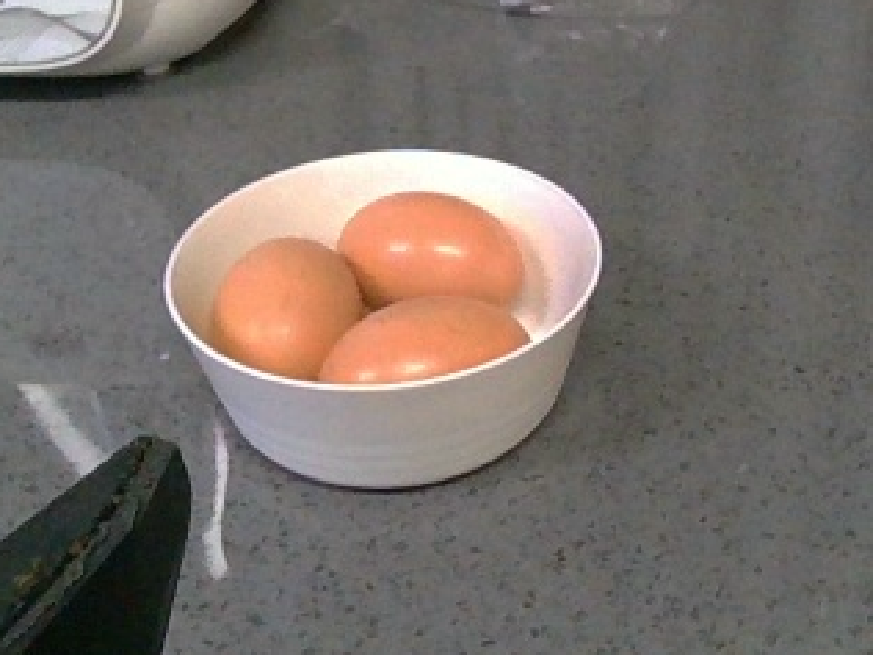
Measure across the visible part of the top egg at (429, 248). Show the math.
Actual span ≈ 5.3 cm
Edge pixels: (338, 248), (517, 248)
Span in pixels = 517 − 338 = 179 px
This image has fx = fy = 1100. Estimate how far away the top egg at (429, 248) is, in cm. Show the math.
Distance = focal length × actual span / span in pixels = 1100 × 5.3 / 179 = 32.6 cm
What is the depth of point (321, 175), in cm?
33.8
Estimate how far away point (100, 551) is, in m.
0.084
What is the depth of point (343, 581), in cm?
26.2
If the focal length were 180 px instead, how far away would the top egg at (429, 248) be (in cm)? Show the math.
Distance = focal length × actual span / span in pixels = 180 × 5.3 / 179 = 5.3 cm
